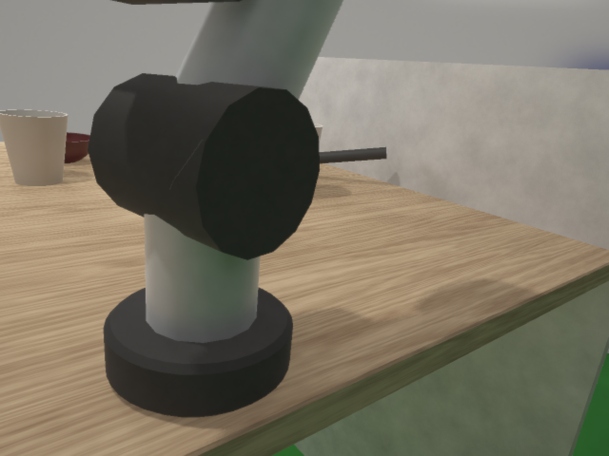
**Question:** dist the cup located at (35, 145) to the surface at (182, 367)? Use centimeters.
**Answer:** 53.9

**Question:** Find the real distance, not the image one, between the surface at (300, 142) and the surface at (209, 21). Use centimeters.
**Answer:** 8.2

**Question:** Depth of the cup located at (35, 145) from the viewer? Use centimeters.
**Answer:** 64.3

